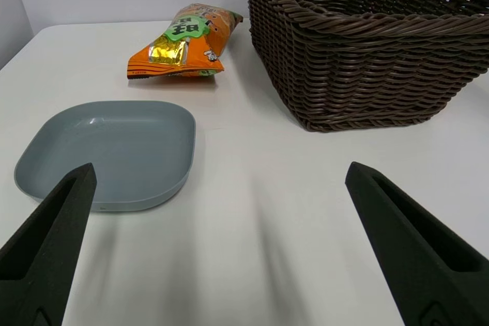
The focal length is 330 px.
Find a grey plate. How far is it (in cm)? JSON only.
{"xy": [132, 136], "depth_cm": 31.6}
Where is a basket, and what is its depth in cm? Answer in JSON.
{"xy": [371, 59], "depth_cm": 26.2}
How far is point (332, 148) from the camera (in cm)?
30.1
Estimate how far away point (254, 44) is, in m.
0.48
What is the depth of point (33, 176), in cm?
26.6
